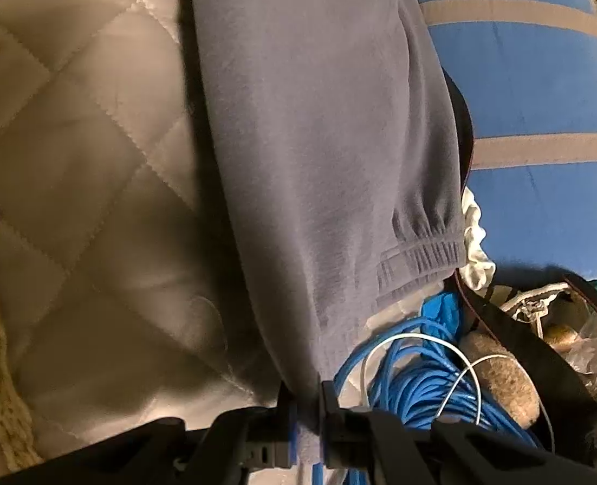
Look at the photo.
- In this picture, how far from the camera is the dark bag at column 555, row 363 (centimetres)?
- About 39.5 centimetres.
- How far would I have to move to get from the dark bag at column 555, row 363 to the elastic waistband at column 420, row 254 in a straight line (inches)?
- It's about 10.3 inches.
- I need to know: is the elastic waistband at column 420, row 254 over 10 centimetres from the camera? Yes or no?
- yes
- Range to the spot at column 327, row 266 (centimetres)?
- Maybe 18.8 centimetres.
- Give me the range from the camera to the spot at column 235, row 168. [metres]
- The camera is 0.128 metres from the spot at column 235, row 168.
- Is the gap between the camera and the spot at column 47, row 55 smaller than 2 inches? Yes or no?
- no
